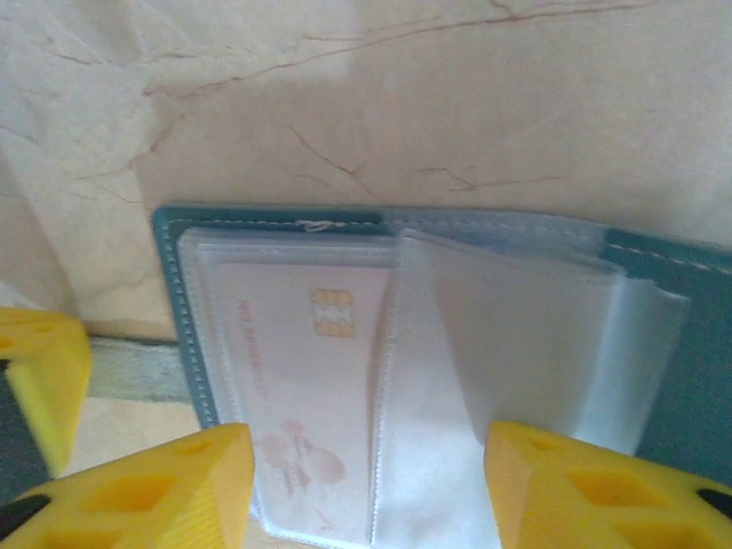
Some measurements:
Camera frame vertical offset sign from the tool axis for the open card holder at pixel <675, 378>: up
the open card holder at pixel <675, 378> offset from gripper (L/R): 0.06 metres right
